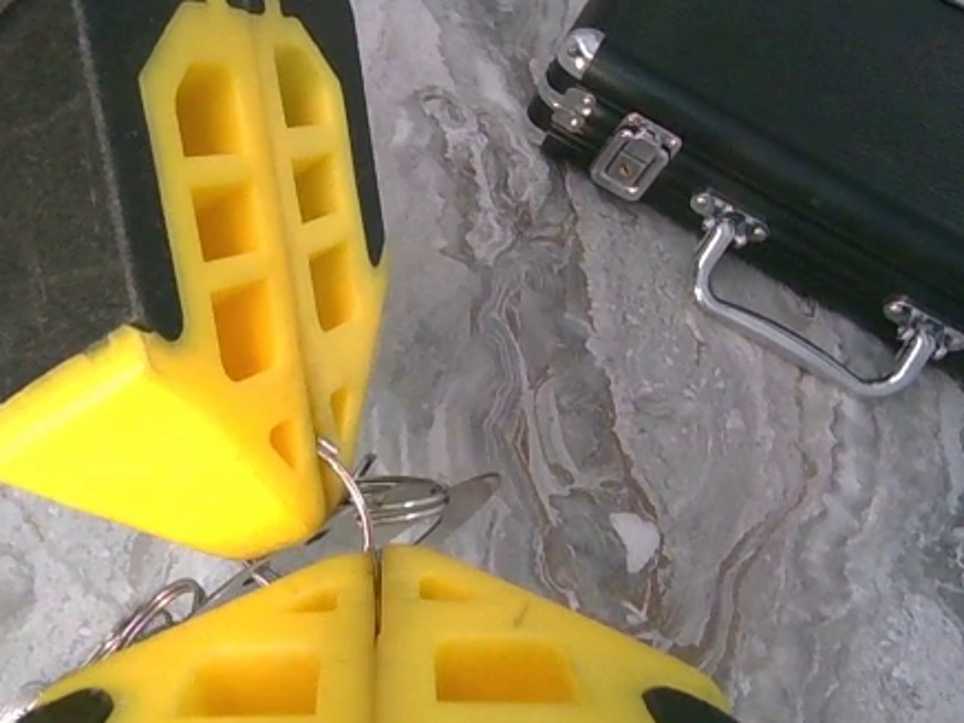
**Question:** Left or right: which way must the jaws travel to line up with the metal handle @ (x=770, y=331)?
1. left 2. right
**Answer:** 2. right

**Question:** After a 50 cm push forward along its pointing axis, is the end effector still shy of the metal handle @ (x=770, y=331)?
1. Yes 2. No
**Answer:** 2. No

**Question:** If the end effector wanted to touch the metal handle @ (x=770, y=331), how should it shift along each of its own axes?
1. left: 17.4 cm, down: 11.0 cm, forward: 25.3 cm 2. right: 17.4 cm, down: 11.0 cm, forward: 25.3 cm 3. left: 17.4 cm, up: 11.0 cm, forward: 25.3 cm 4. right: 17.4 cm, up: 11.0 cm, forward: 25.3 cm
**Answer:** 2. right: 17.4 cm, down: 11.0 cm, forward: 25.3 cm

